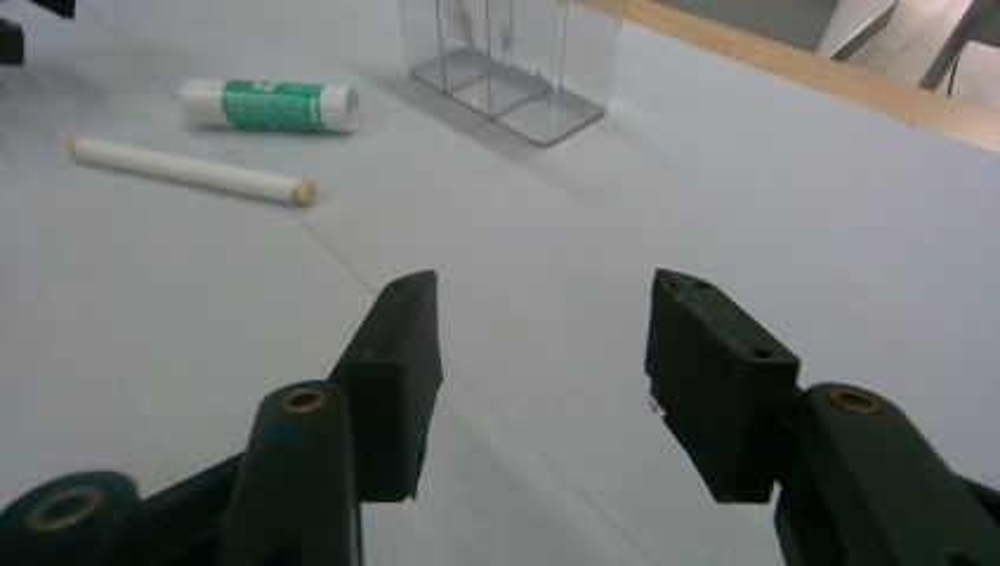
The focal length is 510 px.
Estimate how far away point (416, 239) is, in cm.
23.5
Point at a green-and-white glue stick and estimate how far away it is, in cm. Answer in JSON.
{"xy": [272, 104], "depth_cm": 28.0}
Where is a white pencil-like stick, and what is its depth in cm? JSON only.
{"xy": [187, 170], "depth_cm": 25.8}
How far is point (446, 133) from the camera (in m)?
0.29
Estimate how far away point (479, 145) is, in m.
0.29
